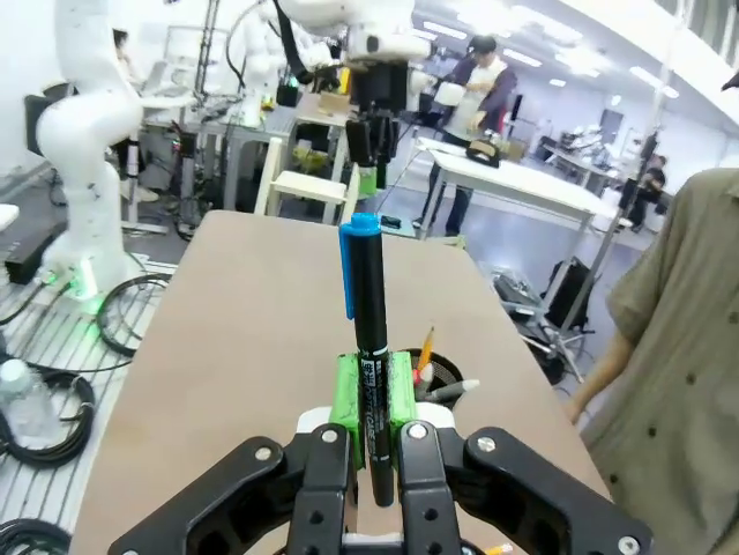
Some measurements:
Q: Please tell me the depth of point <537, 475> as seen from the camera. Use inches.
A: 3.2
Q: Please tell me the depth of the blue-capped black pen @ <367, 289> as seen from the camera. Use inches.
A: 4.5
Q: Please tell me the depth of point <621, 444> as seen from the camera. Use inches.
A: 21.2
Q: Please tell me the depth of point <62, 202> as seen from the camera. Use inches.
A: 89.7
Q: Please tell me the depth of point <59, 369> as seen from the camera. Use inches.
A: 20.4
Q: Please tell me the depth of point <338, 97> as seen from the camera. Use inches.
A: 92.1
